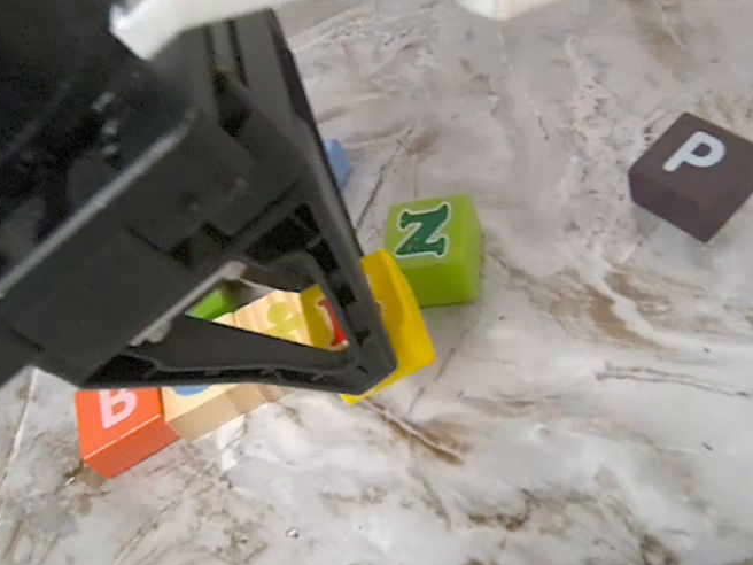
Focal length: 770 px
If a text caption were centered exactly between the cube at (x=119, y=413) and the block at (x=701, y=169), on which side of the caption would the cube at (x=119, y=413) be: right or left?
A) right
B) left
B
Which image direction, right or left, takes a centred tool away from the block at (x=701, y=169)?
A) right
B) left
B
